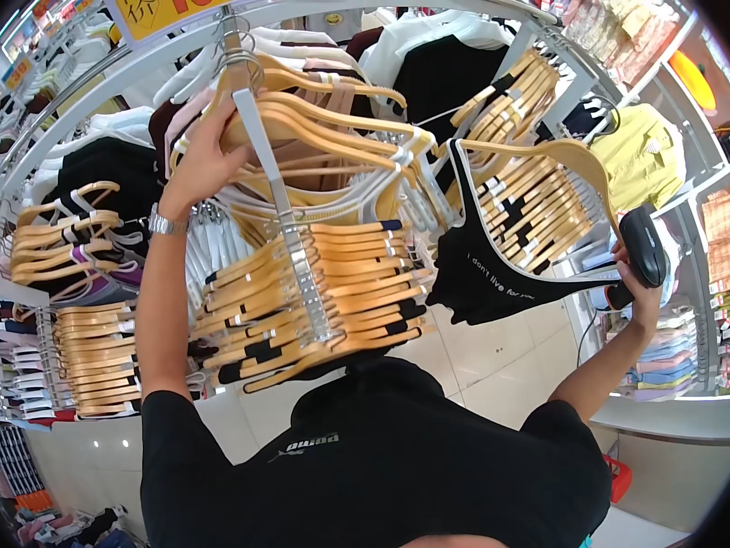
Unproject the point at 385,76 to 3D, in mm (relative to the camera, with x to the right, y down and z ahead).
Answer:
(55, -482, 560)

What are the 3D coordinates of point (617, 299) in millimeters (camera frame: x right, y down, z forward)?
(395, 40, 300)

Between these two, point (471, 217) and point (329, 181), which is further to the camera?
point (329, 181)

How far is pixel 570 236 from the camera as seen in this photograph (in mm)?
441

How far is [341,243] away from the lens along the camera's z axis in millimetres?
428

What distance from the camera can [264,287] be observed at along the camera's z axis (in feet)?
1.293

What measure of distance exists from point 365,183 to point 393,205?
126 millimetres

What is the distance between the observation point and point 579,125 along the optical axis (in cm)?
98.5

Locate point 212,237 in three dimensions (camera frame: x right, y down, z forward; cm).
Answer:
(-39.7, -9.6, 64.8)

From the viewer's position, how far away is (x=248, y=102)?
189 millimetres

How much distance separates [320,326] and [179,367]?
0.207 meters

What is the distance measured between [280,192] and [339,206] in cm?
15.3

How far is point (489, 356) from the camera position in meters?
1.411

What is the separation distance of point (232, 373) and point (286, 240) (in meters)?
0.240

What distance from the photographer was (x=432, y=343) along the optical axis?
4.710ft

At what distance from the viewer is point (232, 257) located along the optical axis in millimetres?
684

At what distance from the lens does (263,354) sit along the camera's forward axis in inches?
15.28

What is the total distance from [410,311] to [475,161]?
36.5 centimetres

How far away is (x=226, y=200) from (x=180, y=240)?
188 millimetres
